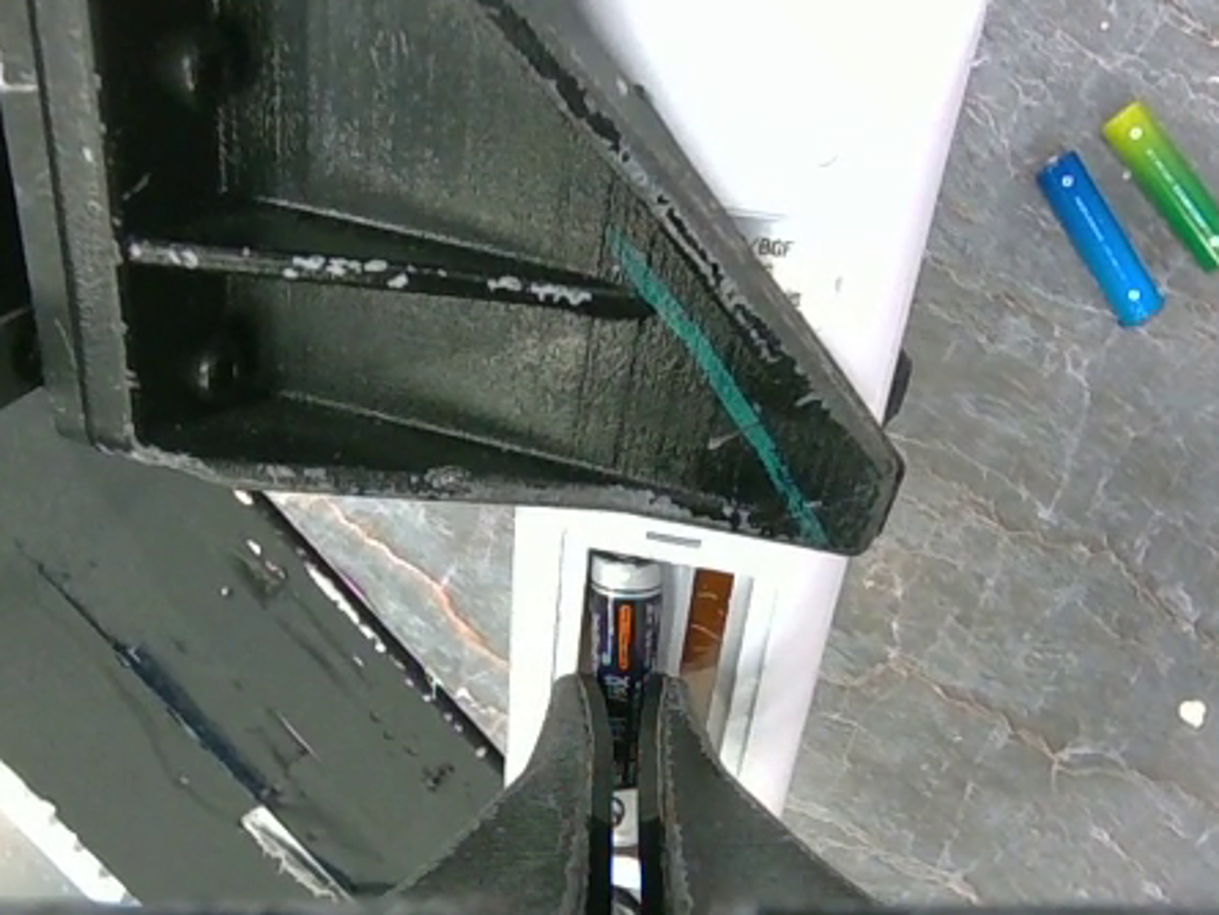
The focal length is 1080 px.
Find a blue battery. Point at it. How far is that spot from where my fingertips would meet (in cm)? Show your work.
Where the fingertips would meet: pixel (625, 700), depth ≈ 14.9 cm
Blue battery: pixel (1099, 239), depth ≈ 24.7 cm
Ahead = object depth - fingertip depth = 24.7 - 14.9 = 9.8 cm
Right of the fingertips ≈ 10.9 cm
Down from the fingertips ≈ -9.5 cm
Total distance = sqrt(ahead^2 + right^2 + down^2) = sqrt(9.8^2 + 10.9^2 + (-9.5)^2) = 17.5 cm
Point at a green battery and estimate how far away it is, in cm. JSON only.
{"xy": [1135, 135], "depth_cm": 24.2}
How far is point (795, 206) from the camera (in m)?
0.107
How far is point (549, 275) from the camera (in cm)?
10.5
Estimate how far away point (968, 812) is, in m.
0.289
